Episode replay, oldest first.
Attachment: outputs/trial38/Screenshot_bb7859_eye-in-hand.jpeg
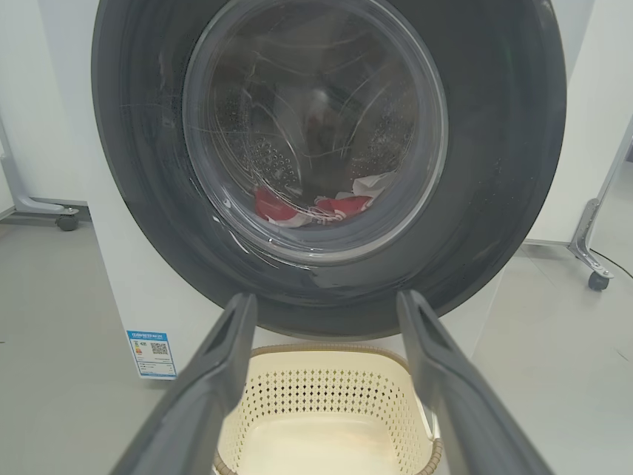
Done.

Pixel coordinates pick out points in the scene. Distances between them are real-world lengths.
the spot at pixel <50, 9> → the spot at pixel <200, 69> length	6.0 inches.
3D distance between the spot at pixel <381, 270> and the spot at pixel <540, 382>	20.8 inches.
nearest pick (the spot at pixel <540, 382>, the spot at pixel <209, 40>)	The spot at pixel <209, 40>.
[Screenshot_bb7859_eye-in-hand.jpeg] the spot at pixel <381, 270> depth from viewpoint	17.7 inches.
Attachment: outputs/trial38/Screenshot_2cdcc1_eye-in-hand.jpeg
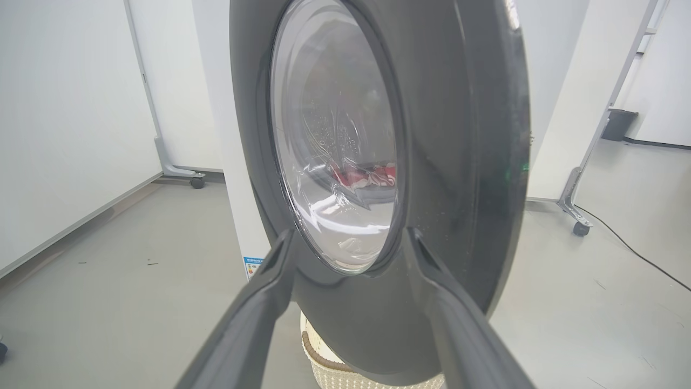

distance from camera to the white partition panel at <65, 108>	26.0 inches.
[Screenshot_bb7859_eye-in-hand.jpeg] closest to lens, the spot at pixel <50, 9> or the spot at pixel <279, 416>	The spot at pixel <50, 9>.
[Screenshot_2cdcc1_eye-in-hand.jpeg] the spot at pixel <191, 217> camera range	31.0 inches.
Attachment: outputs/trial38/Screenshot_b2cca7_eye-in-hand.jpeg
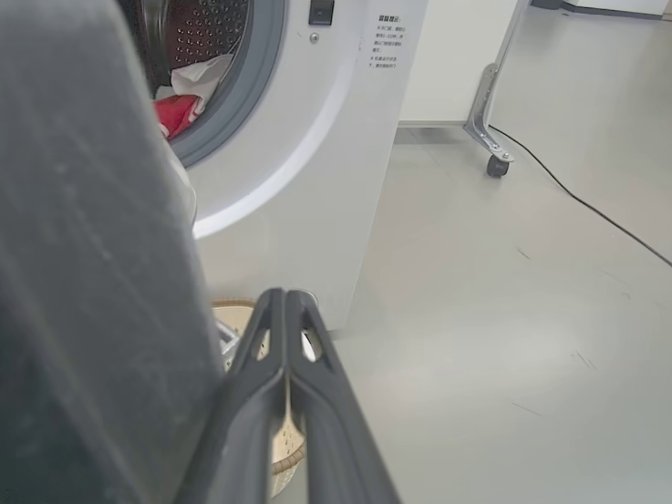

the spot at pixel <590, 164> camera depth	50.8 inches.
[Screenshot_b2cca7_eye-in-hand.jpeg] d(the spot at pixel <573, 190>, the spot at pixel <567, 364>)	21.9 inches.
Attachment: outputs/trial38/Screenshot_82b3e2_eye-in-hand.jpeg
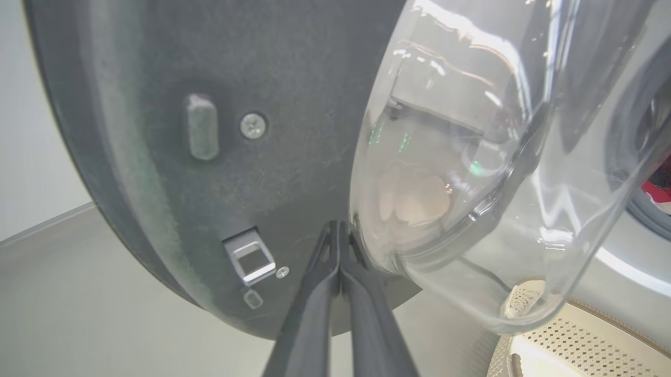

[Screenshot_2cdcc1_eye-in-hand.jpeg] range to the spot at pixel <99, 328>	18.1 inches.
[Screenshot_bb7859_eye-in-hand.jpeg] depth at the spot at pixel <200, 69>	15.6 inches.
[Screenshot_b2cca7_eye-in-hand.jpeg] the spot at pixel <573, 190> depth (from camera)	45.8 inches.
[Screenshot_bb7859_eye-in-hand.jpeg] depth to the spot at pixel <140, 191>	16.7 inches.
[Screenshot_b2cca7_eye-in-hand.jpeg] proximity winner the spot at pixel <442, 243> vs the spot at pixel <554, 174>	The spot at pixel <442, 243>.
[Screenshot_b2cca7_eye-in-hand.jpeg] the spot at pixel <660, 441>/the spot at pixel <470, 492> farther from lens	The spot at pixel <660, 441>.
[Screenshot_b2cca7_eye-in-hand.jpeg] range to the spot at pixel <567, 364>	30.1 inches.
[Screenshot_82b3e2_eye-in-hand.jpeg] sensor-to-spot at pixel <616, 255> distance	13.8 inches.
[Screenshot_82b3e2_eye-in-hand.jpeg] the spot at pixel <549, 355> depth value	17.3 inches.
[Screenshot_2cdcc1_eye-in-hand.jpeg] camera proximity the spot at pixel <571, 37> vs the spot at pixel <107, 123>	The spot at pixel <571, 37>.
